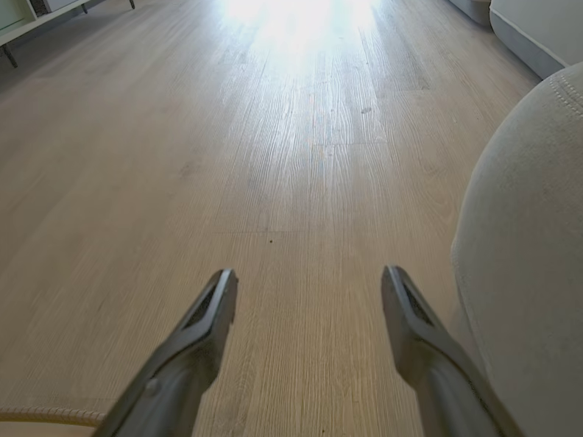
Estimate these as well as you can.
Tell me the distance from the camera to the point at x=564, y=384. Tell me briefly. The point at x=564, y=384 sits about 22 cm away.
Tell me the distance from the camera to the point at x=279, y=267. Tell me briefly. The point at x=279, y=267 sits about 60 cm away.
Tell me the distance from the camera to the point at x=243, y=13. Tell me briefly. The point at x=243, y=13 sits about 191 cm away.
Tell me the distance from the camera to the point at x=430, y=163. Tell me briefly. The point at x=430, y=163 sits about 77 cm away.
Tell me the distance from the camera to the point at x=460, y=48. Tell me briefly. The point at x=460, y=48 sits about 126 cm away.
